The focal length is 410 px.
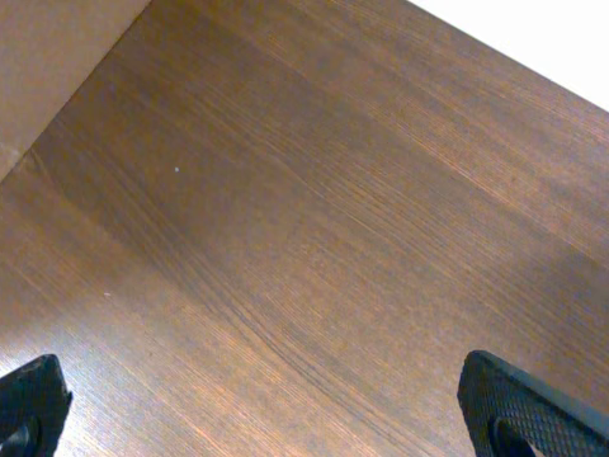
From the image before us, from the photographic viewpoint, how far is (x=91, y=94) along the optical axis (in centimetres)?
47.8

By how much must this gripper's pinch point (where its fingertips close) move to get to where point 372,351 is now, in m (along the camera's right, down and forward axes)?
(0.077, 0.089, 0.326)

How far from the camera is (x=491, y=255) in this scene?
0.44 m

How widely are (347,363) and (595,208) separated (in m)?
0.30

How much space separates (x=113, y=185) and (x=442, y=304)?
1.247 feet

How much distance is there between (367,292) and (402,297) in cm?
3.6

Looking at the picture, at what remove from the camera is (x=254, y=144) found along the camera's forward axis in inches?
18.26

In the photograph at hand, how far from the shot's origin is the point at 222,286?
0.43 m

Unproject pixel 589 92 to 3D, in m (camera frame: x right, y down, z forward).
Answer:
(0.301, -0.145, 0.462)

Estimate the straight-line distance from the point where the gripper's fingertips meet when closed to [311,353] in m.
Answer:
0.34

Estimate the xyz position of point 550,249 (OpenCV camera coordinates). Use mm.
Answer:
(248, 21, 439)

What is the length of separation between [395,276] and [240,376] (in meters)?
0.19

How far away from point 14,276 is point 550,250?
0.58 metres

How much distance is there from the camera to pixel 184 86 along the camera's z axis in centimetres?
47.9

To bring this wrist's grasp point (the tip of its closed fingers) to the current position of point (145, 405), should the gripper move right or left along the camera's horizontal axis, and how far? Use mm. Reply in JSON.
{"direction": "left", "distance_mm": 155}

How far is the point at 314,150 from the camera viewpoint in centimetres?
46.2

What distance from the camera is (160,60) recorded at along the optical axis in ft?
1.59

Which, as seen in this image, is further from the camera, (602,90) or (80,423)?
(602,90)

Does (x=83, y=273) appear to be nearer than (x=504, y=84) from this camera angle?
Yes

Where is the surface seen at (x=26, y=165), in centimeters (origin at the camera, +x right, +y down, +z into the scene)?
(-33.2, -7.5, 46.2)

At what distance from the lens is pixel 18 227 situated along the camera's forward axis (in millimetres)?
447

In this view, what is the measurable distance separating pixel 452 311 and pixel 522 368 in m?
0.08

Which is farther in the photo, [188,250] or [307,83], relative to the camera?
[307,83]

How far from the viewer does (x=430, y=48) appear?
0.48 m

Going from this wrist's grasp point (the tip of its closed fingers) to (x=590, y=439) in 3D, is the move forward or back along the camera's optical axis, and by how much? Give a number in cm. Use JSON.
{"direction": "back", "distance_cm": 3.2}
